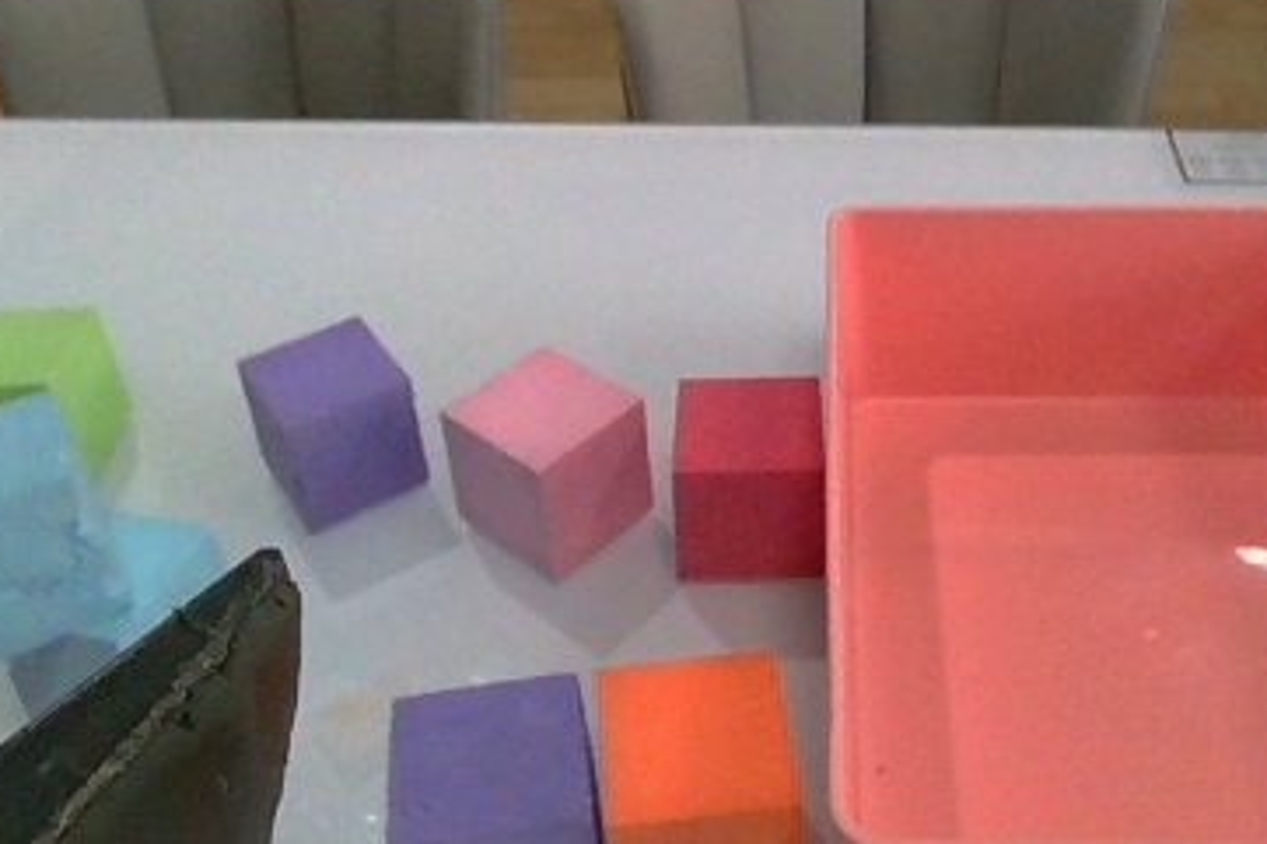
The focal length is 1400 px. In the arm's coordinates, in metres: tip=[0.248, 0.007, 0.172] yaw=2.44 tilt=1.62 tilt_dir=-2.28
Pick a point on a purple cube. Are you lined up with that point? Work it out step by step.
Purple cube: at (491, 772)
Spot straight below the gripper: below the image
Error right in the image ≈ -0.099 m
Error up in the image ≈ 0.236 m
Image right, in the arm's axes = (cos(yaw), sin(yaw)) = (cos(2.44), sin(2.44)) = (-0.764, 0.645)
Image up, in the arm's axes = (-sin(yaw), cos(yaw)) = (-0.645, -0.764)
Move = error right × image right + error up × image up = -0.099 × (-0.764, 0.645) + 0.236 × (-0.645, -0.764) = (-0.077, -0.244) m
Goal = tip + move = (0.248, 0.007) + (-0.077, -0.244) = (0.171, -0.237) m
Length of the move = √((-0.077)² + (-0.244)²) = 0.256 m
Lined up (within 0.02 m)? 0.256 ≥ 0.02, so no
